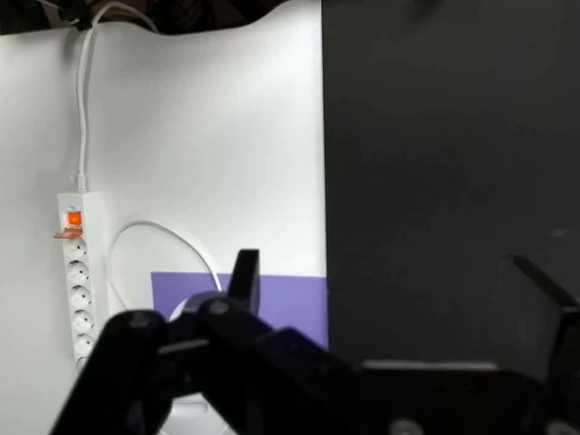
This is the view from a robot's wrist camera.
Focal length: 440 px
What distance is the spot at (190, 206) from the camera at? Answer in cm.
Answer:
The camera is 70.3 centimetres from the spot at (190, 206).
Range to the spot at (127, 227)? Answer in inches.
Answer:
Looks like 28.6 inches.
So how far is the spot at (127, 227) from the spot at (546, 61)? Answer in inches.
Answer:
I get 26.0 inches.
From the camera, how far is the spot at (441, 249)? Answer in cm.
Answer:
65.2 centimetres or so.
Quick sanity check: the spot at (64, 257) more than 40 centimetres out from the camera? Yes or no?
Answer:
yes
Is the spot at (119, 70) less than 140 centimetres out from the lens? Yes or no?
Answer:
yes
